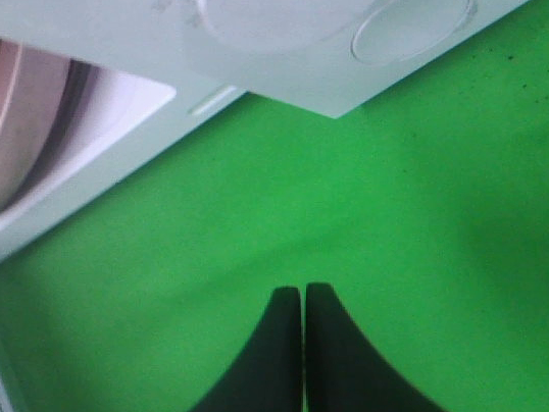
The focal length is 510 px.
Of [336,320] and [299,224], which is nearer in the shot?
[336,320]

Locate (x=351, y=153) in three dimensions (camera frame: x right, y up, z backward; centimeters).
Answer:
(3.0, 2.1, -20.0)

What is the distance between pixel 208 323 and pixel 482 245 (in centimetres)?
13.0

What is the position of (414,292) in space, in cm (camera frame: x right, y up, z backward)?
(5.0, -3.1, -18.3)

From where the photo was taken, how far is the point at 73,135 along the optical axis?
0.814ft

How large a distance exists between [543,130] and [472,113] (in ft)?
0.075

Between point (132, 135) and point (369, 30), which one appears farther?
point (132, 135)

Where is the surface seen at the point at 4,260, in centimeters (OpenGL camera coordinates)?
(-18.0, -3.6, -35.1)

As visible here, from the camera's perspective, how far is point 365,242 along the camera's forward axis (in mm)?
195

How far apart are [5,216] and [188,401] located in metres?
0.138

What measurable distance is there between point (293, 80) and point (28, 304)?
274mm

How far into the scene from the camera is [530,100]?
162 millimetres

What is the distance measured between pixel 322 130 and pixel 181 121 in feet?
0.208

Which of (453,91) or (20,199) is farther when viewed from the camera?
(20,199)

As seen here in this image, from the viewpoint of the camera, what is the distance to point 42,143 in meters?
0.237

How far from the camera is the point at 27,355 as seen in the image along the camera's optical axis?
338 mm

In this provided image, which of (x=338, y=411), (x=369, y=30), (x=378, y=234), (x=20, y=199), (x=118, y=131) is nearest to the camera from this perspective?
(x=338, y=411)

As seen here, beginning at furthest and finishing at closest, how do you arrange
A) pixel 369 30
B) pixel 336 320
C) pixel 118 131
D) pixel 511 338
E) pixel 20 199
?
pixel 20 199 → pixel 118 131 → pixel 511 338 → pixel 369 30 → pixel 336 320

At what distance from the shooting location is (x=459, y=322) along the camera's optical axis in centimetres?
17.3

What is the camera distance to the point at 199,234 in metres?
0.248

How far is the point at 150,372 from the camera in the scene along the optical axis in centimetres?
26.5

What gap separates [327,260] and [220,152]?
3.02 inches

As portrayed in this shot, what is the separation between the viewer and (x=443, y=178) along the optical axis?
7.02 inches
